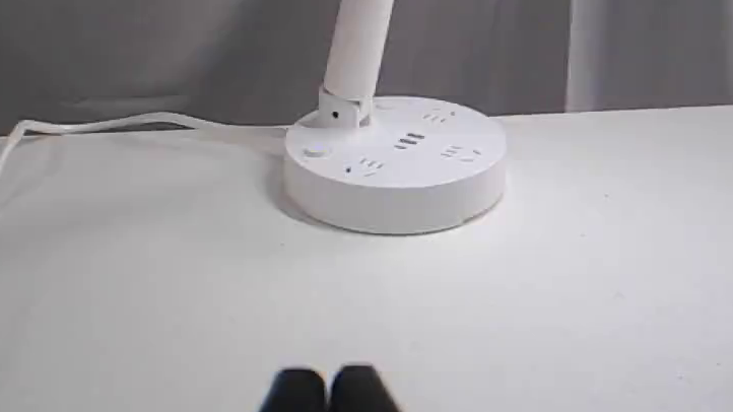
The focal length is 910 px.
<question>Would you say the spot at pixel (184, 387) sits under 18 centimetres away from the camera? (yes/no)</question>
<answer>no</answer>
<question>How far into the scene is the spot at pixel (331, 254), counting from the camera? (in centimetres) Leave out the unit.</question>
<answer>53.6</answer>
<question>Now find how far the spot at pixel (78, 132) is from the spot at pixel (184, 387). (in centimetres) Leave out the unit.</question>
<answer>34.0</answer>
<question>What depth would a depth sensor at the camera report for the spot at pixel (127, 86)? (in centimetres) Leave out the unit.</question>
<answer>145.8</answer>
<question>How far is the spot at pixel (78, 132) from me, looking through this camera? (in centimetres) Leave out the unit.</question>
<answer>70.5</answer>
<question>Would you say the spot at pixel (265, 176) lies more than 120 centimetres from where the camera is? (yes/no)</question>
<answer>no</answer>
